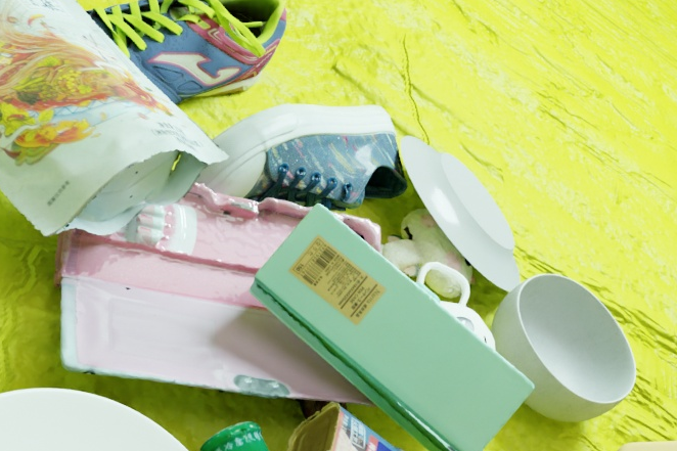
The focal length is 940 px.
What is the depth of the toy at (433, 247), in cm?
81.6
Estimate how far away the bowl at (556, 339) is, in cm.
81.6
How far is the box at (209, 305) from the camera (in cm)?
64.2
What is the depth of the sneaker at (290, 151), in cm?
75.8
